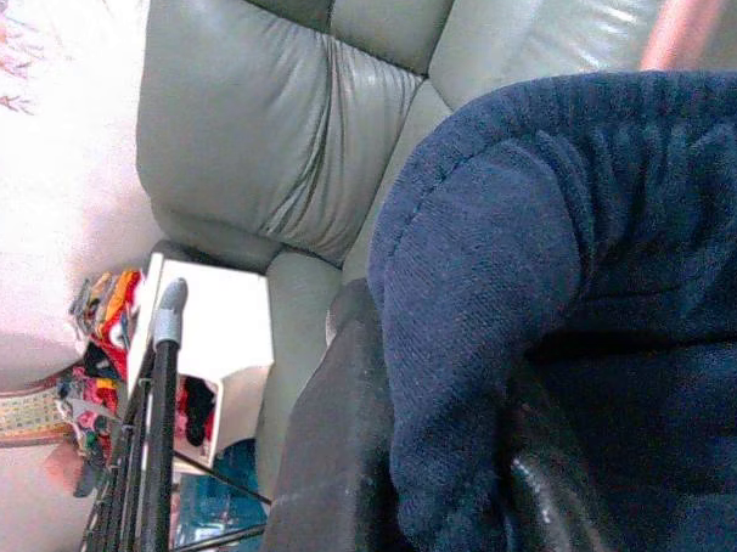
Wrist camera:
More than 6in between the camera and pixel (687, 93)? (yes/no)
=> no
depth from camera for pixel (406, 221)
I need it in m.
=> 0.062
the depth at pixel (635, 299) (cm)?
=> 8.9
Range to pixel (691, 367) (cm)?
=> 9.4
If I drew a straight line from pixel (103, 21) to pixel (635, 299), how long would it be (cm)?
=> 113.0
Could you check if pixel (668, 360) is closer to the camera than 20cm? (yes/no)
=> yes
